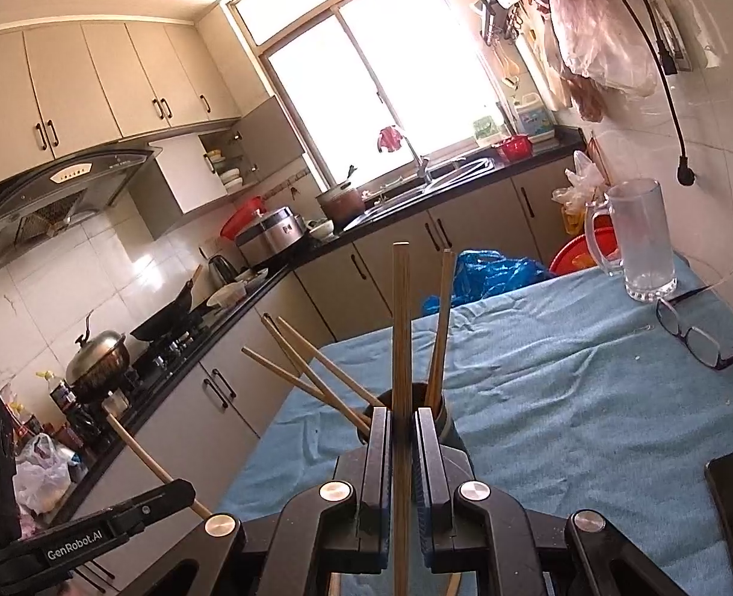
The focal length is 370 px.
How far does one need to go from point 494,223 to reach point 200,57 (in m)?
2.035

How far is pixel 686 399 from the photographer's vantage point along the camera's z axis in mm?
242

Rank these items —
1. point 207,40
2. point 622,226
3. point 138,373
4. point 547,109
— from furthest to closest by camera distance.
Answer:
1. point 207,40
2. point 547,109
3. point 138,373
4. point 622,226

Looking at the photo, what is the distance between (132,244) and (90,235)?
9.69 inches

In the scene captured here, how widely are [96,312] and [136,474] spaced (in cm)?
85.3

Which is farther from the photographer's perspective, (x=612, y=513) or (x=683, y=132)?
(x=683, y=132)

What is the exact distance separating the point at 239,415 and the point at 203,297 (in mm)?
858

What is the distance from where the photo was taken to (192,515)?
915mm

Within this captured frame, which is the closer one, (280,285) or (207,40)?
(280,285)

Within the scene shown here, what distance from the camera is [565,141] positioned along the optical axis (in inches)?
48.95

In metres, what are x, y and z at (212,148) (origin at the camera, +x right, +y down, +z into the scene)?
(-0.977, -0.943, 2.045)

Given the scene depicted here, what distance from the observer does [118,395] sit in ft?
3.136

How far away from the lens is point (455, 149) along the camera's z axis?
6.156ft

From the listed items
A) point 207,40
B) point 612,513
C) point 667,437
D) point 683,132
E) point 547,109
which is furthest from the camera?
point 207,40

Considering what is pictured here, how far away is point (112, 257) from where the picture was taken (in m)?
1.467

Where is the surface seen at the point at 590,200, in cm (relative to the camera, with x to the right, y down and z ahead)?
(72.4, -33.3, 102.5)

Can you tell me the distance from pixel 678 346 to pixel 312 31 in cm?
234.2

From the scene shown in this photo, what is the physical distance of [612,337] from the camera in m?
0.374

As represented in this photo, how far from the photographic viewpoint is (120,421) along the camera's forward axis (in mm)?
890

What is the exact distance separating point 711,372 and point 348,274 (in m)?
1.559

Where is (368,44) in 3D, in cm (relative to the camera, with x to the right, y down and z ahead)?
(-2.2, -145.7, 175.8)

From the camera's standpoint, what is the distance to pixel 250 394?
1326 millimetres

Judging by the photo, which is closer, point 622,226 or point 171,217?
point 622,226
